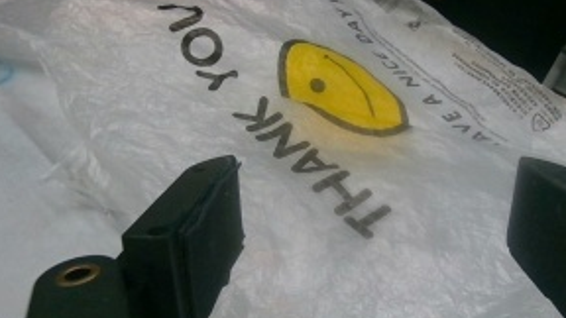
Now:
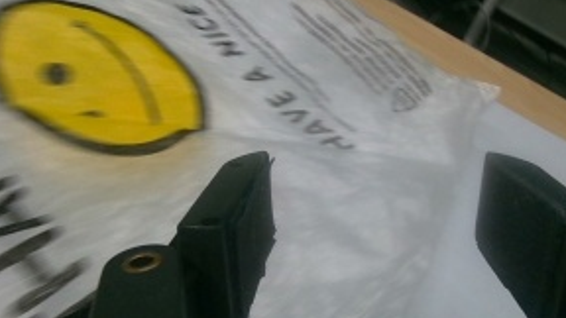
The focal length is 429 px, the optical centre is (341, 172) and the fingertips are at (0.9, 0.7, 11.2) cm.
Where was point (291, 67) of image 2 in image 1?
[454, 96]
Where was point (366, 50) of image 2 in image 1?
[512, 85]
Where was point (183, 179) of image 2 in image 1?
[405, 154]
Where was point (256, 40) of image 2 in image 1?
[426, 77]
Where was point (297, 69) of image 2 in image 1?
[459, 97]
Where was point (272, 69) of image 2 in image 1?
[441, 96]
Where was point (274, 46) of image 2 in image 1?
[439, 81]
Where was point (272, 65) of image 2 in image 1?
[440, 94]
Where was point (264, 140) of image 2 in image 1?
[447, 141]
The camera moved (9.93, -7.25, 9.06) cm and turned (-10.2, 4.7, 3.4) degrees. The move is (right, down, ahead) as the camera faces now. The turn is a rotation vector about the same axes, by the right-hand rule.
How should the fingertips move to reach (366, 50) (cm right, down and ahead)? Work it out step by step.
Match in image 1: (512, 85)
Lens distortion: small
Corrected for the turn = (512, 85) rotated by (10.2, -4.7, -3.4) degrees = (473, -4)
Parallax in x = 473 - 366 = 107 px
Pixels from centre = 473 - 341 = 132 px
Depth = (focal length · move right - pixels from centre · move ahead) / parallax = (429 · 9.93 - 132 · 9.06) / 107 = (4259.97 - 1195.92) / 107 = 3064.05 / 107 = 28.6 cm
Right of the camera = (x - centre x) · depth / focal length = (366 - 341) · 28.6 / 429 = 1.7 cm
Down from the camera = (y - centre y) · depth / focal length = (50 - 172) · 28.6 / 429 = -8.1 cm
Offset = (right, down, depth) - fingertips = (1.7, -8.1, 28.6) - (0.9, 0.7, 11.2) = (0.8, -8.8, 17.4) cm
Is that point where the fingertips would close? no
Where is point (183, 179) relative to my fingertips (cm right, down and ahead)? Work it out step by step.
Match in image 1: (405, 154)
Lens distortion: small
Corrected for the turn = (405, 154) rotated by (10.2, -4.7, -3.4) degrees = (367, 74)
Parallax in x = 367 - 183 = 184 px
Pixels from centre = 367 - 341 = 26 px
Depth = (focal length · move right - pixels from centre · move ahead) / parallax = (429 · 9.93 - 26 · 9.06) / 184 = (4259.97 - 235.56) / 184 = 4024.41 / 184 = 21.9 cm
Right of the camera = (x - centre x) · depth / focal length = (183 - 341) · 21.9 / 429 = -8.1 cm
Down from the camera = (y - centre y) · depth / focal length = (179 - 172) · 21.9 / 429 = 0.4 cm
Offset = (right, down, depth) - fingertips = (-8.1, 0.4, 21.9) - (0.9, 0.7, 11.2) = (-9.0, -0.3, 10.7) cm
Is that point where the fingertips would close? no
